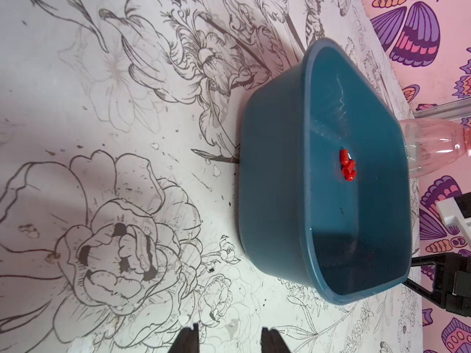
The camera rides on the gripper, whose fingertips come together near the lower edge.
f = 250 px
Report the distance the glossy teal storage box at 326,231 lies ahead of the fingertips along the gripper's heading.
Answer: 16.2 centimetres
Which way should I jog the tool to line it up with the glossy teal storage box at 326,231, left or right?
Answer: right
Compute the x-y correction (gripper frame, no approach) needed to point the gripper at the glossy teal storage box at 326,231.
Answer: 10.3 centimetres to the right, 6.1 centimetres down
